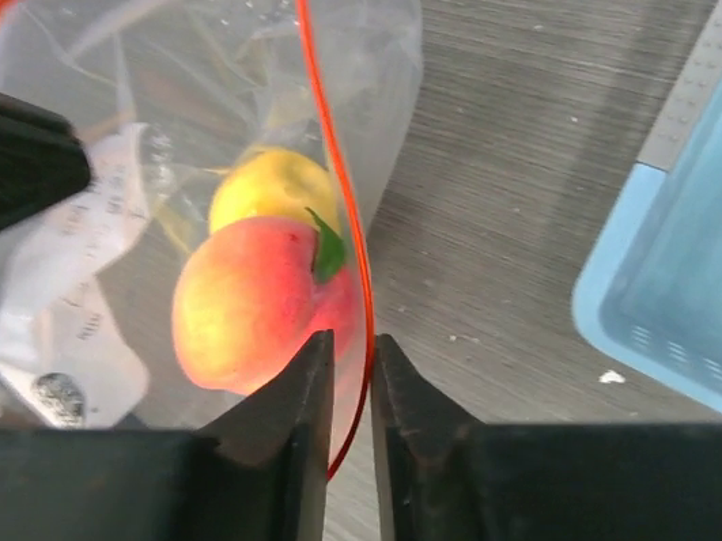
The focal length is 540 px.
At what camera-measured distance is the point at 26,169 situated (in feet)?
0.41

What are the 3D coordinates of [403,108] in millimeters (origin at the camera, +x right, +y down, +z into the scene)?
(25, -95, 314)

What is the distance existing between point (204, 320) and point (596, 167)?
8.02 inches

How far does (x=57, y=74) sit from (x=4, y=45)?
0.09 meters

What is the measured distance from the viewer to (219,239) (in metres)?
0.19

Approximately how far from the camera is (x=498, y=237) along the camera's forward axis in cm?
28.9

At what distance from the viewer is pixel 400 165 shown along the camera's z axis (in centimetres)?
31.6

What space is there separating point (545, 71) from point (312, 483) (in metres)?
0.26

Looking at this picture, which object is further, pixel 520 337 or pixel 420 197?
pixel 420 197

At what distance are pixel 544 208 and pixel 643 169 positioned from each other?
0.312 feet

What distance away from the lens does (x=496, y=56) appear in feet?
0.95

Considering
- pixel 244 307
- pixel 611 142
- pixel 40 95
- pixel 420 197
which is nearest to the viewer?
pixel 244 307

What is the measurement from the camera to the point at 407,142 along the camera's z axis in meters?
0.31

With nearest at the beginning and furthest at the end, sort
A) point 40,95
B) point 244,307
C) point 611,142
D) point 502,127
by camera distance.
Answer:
1. point 244,307
2. point 611,142
3. point 502,127
4. point 40,95

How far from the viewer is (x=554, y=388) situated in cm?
27.5

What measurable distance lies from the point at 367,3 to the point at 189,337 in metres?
0.24

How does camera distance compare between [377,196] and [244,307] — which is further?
[377,196]

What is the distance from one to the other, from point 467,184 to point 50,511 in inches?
11.20

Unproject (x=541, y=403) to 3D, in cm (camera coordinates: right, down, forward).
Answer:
(9.4, 6.9, 27.7)

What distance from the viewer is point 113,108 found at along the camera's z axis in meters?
0.43

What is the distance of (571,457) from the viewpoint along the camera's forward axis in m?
0.03

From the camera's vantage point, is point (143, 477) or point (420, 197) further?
point (420, 197)

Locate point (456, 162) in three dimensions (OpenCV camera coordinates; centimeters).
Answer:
(5.3, -6.0, 30.1)
